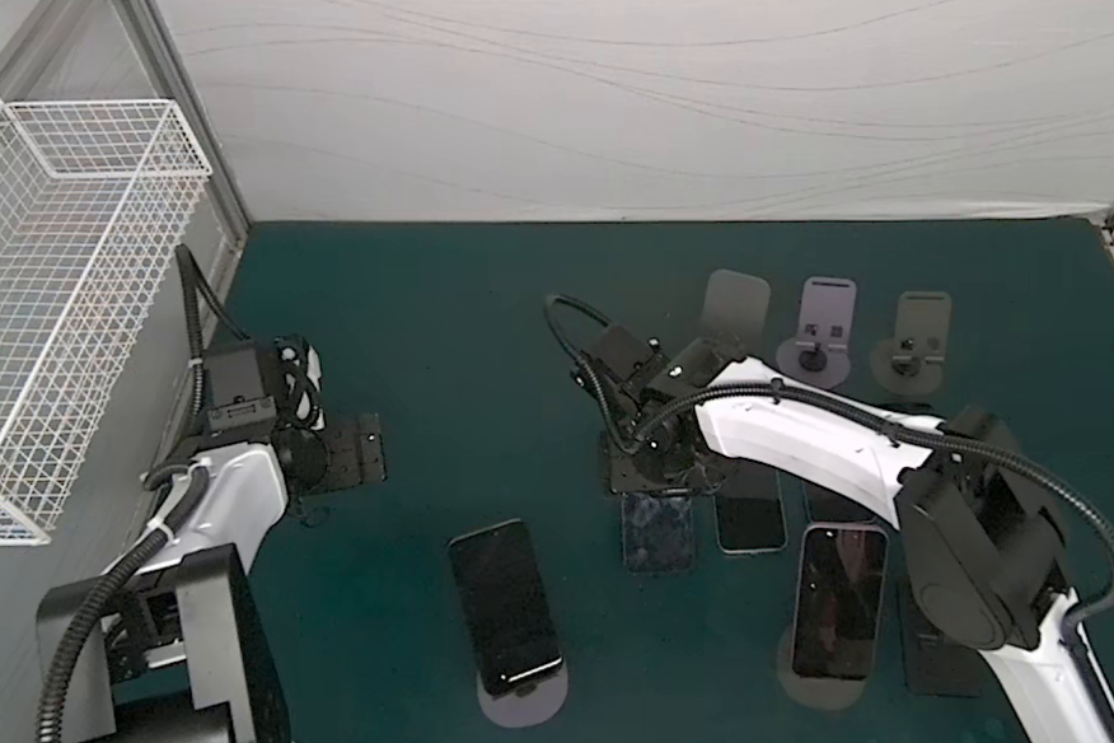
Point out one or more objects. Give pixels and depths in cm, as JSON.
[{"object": "front middle grey stand", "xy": [813, 691], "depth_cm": 85.5}, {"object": "front left phone", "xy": [514, 630], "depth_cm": 78.8}, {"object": "front middle phone", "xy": [838, 636], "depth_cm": 79.6}, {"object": "front left grey stand", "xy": [544, 699], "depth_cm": 84.9}]
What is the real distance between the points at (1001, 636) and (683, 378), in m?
0.281
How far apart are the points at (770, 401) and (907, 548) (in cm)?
14.3
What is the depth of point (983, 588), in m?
0.555
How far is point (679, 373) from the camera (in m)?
0.719
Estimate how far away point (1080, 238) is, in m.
1.256
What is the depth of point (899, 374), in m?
1.091
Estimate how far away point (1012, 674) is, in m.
0.599
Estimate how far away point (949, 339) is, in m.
1.039
